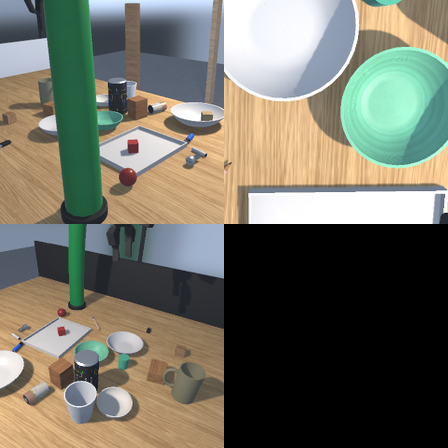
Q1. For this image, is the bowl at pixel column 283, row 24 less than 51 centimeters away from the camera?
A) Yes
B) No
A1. A)

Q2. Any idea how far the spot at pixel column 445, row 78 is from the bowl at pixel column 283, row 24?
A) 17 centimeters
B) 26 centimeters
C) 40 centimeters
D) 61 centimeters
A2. A)

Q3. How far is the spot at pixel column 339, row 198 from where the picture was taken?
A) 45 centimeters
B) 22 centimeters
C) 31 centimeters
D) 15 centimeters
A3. A)

